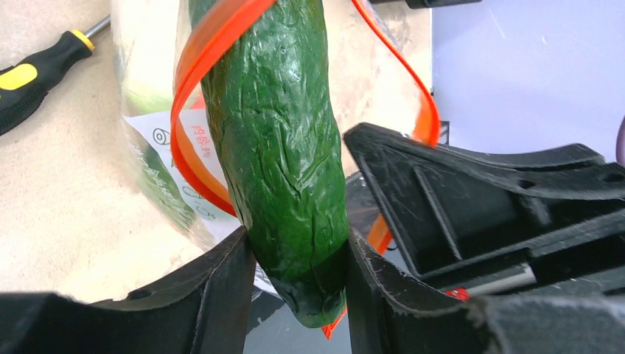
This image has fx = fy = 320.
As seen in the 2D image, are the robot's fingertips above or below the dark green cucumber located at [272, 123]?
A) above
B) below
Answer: B
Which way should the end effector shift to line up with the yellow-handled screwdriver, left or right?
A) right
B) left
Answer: B
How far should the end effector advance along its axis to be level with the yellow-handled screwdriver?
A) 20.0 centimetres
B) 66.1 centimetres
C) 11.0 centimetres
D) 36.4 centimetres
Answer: C
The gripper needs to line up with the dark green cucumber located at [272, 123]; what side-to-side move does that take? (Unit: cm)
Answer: 0.7 centimetres to the left
